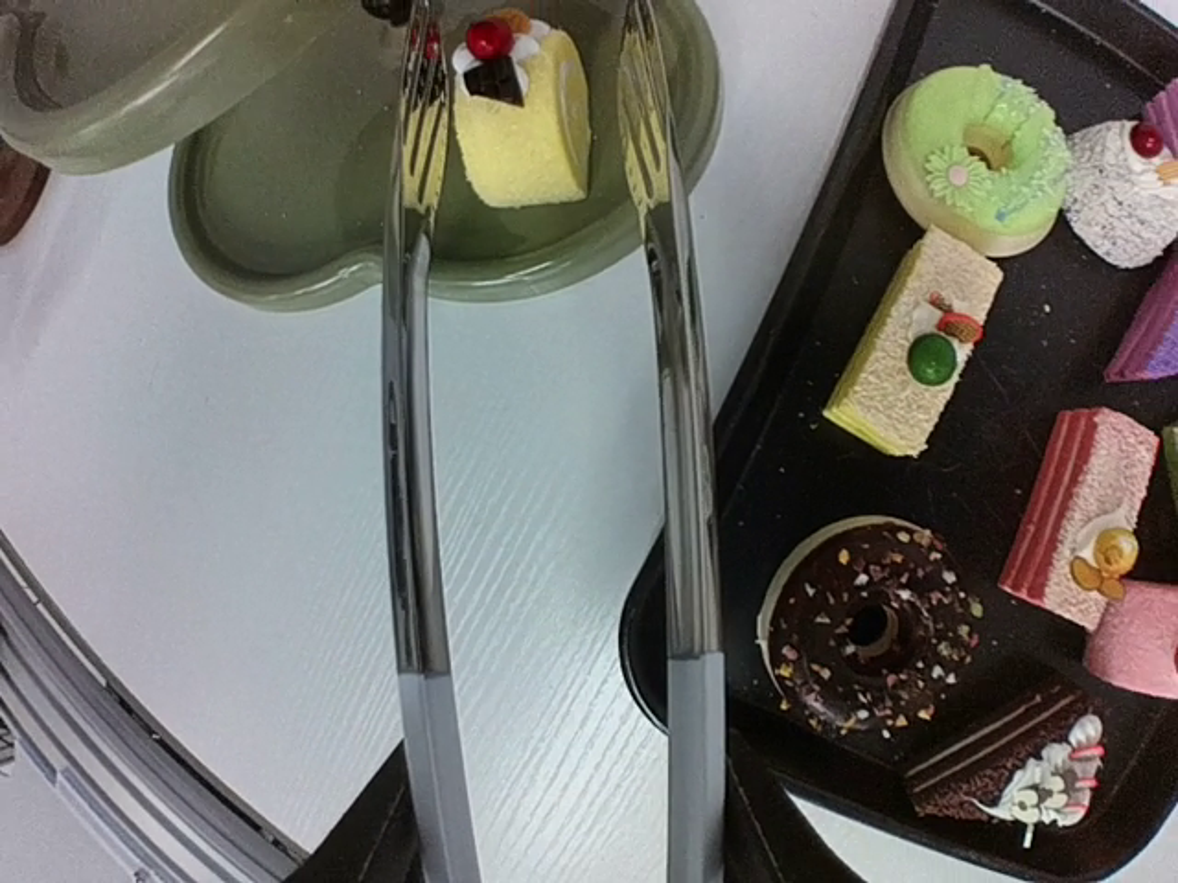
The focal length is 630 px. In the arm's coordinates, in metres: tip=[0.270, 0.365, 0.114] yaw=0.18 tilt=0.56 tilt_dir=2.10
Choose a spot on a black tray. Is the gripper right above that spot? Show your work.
Black tray: pixel (967, 504)
Going straight down, the gripper lands at: (638, 632)
Offset right in the image ≈ 0.112 m
Offset up in the image ≈ 0.034 m
Image right, in the arm's axes = (cos(yaw), sin(yaw)) = (cos(0.18), sin(0.18)) = (0.984, 0.179)
Image up, in the arm's axes = (-sin(yaw), cos(yaw)) = (-0.179, 0.984)
Move = offset right · image right + offset up · image up = 0.112 · (0.984, 0.179) + 0.034 · (-0.179, 0.984) = (0.104, 0.054) m
Goal = tip + move = (0.270, 0.365) + (0.104, 0.054) = (0.374, 0.419) m
Distance to move = √(0.104² + 0.054²) = 0.117 m
Lined up (within 0.02 m)? 0.117 ≥ 0.02, so no
